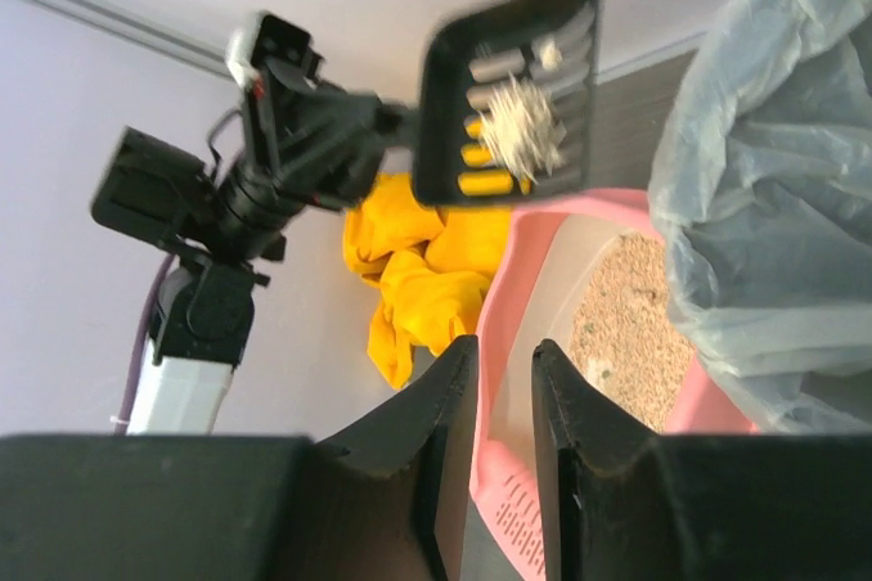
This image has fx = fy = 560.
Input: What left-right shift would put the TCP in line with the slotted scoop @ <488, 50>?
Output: Approximately 10mm to the left.
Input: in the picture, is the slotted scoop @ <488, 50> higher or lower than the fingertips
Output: In the picture, the slotted scoop @ <488, 50> appears higher than the fingertips.
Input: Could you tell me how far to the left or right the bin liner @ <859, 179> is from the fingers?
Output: Roughly 160mm to the right.
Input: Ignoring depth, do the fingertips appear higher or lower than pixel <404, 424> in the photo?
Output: In the photo, the fingertips appear higher than pixel <404, 424>.
